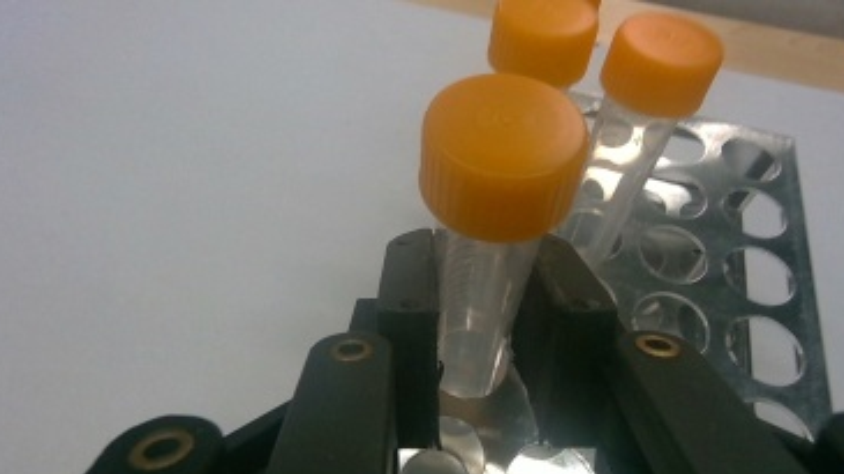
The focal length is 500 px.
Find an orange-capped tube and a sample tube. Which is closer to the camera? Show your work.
Orange-capped tube: pixel (542, 28), depth: about 9.5 cm
Sample tube: pixel (505, 142), depth: about 5.1 cm
Comparison: 5.1 < 9.5
Answer: sample tube
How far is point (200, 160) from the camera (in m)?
0.248
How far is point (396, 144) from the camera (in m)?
0.261
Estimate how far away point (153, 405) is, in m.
0.183
